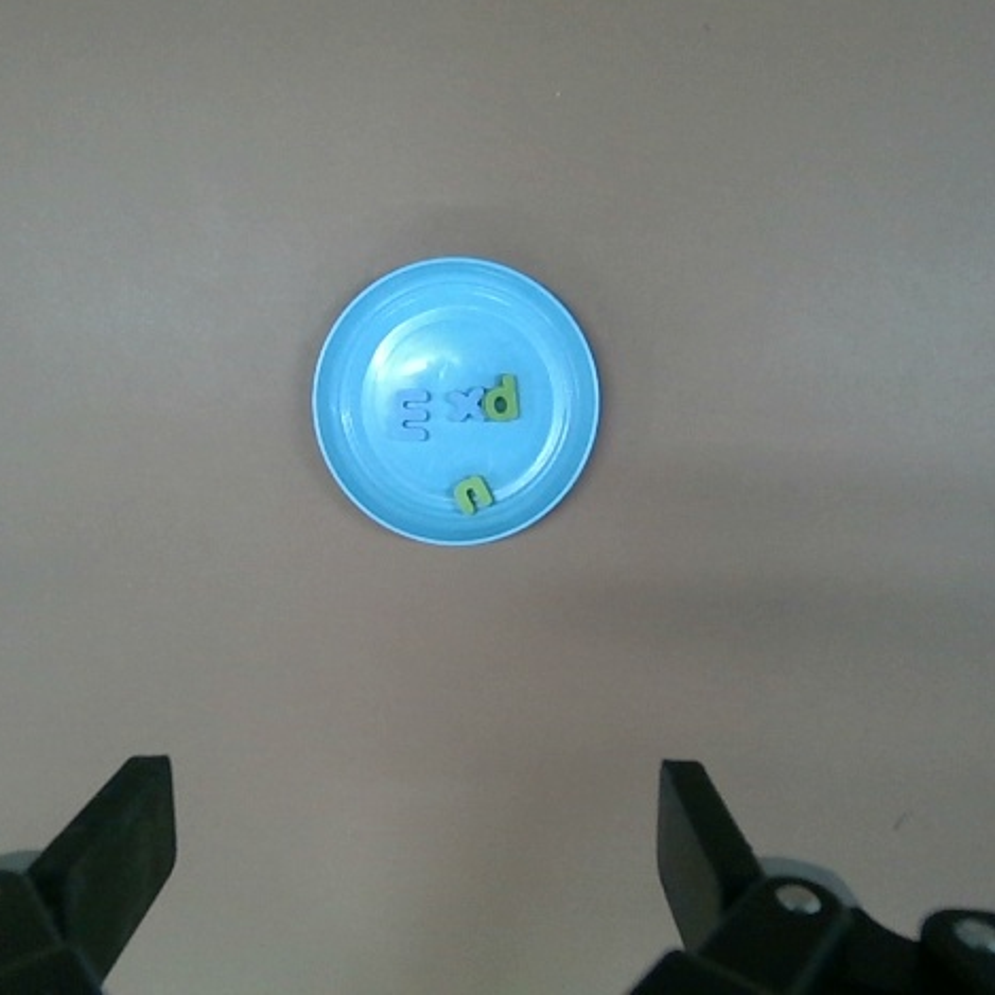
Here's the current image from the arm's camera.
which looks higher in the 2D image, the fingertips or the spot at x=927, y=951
The fingertips.
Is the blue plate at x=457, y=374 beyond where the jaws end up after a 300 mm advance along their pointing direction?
Yes.
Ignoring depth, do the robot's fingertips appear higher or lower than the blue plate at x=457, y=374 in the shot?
Lower.
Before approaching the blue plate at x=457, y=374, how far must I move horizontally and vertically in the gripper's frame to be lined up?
3 mm to the right, then 110 mm up.
